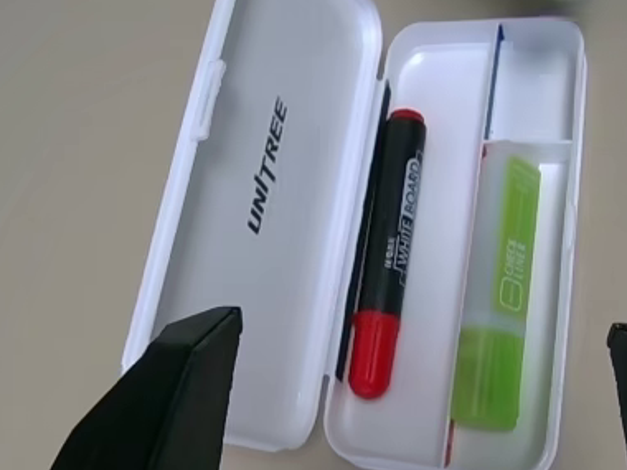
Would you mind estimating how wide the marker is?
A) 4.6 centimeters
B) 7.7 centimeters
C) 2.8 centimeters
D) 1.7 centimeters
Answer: D
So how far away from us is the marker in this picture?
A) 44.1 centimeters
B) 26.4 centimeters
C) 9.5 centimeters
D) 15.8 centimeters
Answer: B
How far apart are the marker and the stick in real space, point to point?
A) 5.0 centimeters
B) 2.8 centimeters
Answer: A
